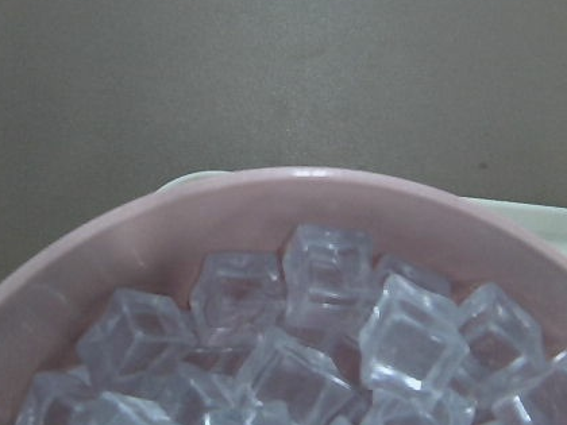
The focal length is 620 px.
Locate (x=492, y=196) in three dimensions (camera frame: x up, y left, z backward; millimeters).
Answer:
(7, -90, -278)

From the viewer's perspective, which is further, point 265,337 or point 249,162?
point 249,162

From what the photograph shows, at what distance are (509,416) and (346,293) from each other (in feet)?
0.171

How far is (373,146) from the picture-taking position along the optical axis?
0.276 m

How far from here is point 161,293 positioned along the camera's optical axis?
175mm

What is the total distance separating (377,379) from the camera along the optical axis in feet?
0.528

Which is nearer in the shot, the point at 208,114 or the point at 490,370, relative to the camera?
the point at 490,370

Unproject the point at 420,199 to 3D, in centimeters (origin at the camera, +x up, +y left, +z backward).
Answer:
(0.3, -3.5, -16.2)

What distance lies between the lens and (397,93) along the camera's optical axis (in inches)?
11.31

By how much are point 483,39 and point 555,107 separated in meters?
0.046

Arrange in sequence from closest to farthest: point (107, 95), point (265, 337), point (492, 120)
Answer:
point (265, 337), point (107, 95), point (492, 120)

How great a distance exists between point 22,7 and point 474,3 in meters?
0.214

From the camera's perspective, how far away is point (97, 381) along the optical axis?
0.539ft

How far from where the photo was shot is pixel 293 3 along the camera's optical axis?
294mm

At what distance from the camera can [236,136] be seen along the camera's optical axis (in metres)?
0.267

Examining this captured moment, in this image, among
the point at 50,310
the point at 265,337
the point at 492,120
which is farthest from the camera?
the point at 492,120

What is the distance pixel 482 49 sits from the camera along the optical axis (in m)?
0.303

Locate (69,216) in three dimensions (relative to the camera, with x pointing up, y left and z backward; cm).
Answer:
(-0.2, 8.5, -24.5)

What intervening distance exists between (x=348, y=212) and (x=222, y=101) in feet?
0.397

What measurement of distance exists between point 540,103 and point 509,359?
0.555 feet

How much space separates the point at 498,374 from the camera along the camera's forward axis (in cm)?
16.8

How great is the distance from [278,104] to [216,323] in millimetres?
126

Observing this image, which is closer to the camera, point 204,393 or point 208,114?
point 204,393
